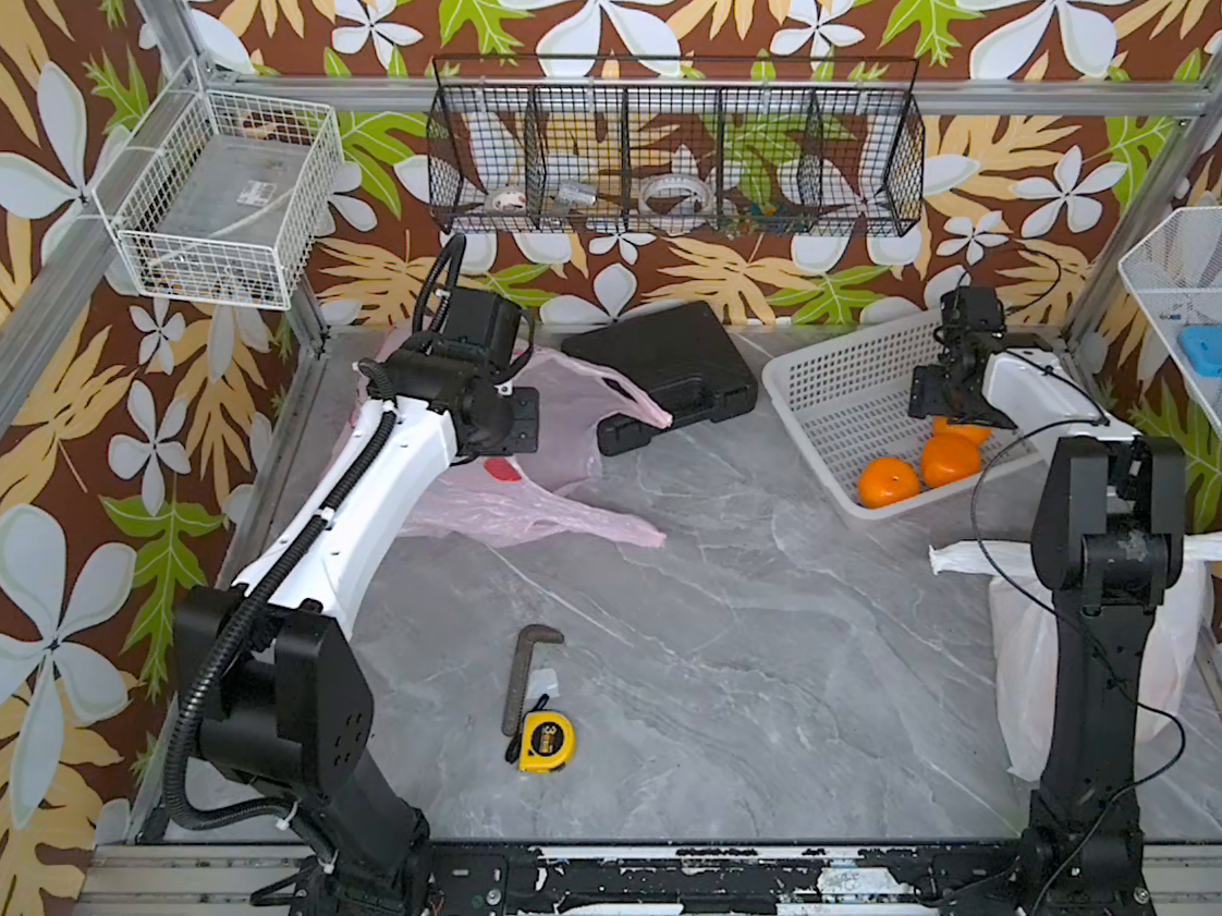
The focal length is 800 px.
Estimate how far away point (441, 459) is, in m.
0.583
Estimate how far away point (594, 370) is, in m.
0.930
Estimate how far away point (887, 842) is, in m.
0.797
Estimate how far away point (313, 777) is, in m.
0.460
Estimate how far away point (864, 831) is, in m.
0.802
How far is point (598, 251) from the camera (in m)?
1.161
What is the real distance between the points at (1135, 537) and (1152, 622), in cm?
7.2
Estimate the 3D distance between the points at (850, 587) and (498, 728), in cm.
43.8
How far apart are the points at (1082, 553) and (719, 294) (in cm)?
71.0
